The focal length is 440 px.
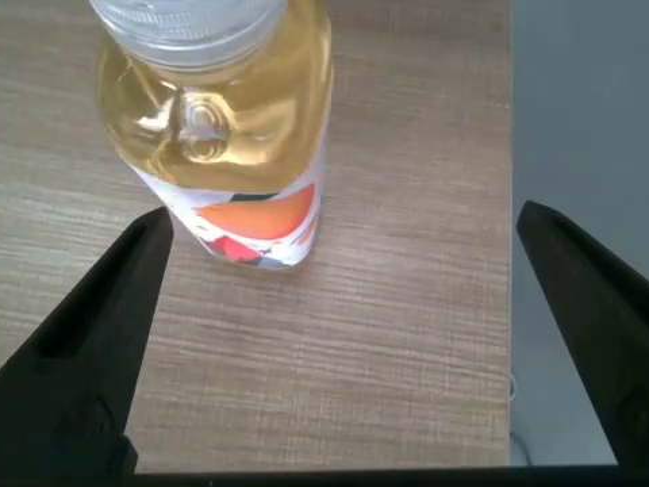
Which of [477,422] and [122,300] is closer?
[122,300]

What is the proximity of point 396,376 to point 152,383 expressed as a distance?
0.126m

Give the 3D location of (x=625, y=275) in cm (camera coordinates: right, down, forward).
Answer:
(6.1, 0.6, 9.0)

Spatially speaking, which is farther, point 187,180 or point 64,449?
point 187,180

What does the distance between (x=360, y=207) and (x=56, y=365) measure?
0.202 metres

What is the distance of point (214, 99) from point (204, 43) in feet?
0.065

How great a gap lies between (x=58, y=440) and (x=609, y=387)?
0.315 feet

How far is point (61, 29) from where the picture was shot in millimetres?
284

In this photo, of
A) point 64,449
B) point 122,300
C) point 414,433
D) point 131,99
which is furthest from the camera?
point 414,433

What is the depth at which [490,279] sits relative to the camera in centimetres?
25.0

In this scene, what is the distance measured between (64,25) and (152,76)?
0.258 m

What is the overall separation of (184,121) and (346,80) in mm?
199

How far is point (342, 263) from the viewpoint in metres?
0.247

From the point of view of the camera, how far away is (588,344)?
0.092m

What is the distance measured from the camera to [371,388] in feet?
0.750

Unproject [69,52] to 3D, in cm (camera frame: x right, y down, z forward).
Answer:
(-16.6, -12.5, 27.9)

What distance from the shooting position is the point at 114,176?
0.255 m

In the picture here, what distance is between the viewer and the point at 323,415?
224 millimetres

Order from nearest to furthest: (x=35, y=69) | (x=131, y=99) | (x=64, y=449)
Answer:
(x=64, y=449) < (x=131, y=99) < (x=35, y=69)

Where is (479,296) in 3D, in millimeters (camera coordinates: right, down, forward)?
(85, 29, 246)

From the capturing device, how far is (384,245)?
25.1cm

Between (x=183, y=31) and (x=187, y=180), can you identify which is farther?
(x=187, y=180)

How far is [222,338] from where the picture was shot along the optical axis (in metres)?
0.231
